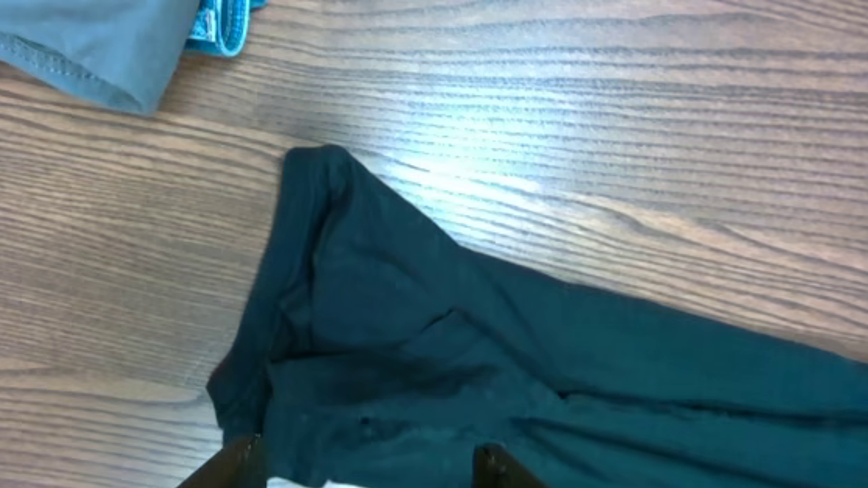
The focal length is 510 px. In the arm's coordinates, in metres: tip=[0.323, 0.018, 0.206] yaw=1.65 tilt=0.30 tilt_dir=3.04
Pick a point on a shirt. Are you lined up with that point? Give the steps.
Shirt: at (497, 359)
Where the gripper would land: (351, 283)
Offset right in the picture ≈ 0.090 m
Offset up in the picture ≈ -0.046 m
Picture right, in the arm's axes = (cos(yaw), sin(yaw)) = (cos(1.65), sin(1.65)) = (-0.079, 0.997)
Picture up, in the arm's axes = (-sin(yaw), cos(yaw)) = (-0.997, -0.079)
Move = offset right × picture right + offset up × picture up = 0.090 × (-0.079, 0.997) + (-0.046) × (-0.997, -0.079) = (0.039, 0.093) m
New position = tip + move = (0.323, 0.018) + (0.039, 0.093) = (0.362, 0.111) m
Length of the move = √(0.039² + 0.093²) = 0.101 m
Lined up (within 0.02 m)? 0.101 ≥ 0.02, so no
